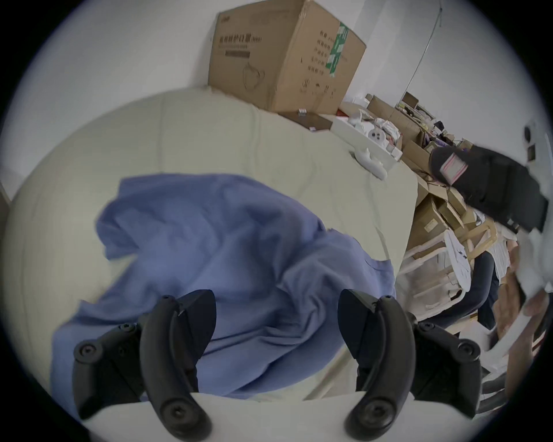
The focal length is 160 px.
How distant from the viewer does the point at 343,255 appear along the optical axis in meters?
0.163

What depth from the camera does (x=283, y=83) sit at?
0.447 meters

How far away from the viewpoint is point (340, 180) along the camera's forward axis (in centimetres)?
35.6

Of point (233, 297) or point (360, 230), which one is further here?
point (360, 230)

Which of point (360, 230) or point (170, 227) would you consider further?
point (360, 230)

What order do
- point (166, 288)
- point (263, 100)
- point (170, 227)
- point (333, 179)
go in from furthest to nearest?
1. point (263, 100)
2. point (333, 179)
3. point (170, 227)
4. point (166, 288)

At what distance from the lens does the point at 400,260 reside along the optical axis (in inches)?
10.42

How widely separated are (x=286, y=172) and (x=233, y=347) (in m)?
0.302

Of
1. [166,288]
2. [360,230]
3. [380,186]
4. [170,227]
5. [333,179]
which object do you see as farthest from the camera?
[380,186]

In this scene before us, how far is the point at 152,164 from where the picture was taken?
9.79 inches

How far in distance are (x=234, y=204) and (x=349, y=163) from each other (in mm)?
372

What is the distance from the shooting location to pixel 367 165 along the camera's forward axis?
17.14 inches

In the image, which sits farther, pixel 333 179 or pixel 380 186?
pixel 380 186

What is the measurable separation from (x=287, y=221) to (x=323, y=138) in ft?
1.382

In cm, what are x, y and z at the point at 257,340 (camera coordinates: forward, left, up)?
(14.1, 2.0, -12.3)

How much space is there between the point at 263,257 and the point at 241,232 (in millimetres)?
42

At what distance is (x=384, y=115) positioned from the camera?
3.217 ft

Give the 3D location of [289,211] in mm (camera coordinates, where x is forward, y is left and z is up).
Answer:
(196, -15, 13)

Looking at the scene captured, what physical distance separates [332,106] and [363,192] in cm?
67.8

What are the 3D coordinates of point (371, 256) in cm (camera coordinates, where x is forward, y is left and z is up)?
(25.1, -16.5, -6.0)

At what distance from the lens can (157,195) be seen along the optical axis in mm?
200

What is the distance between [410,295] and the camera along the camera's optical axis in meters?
0.728

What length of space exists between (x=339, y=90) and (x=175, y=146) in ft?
2.749
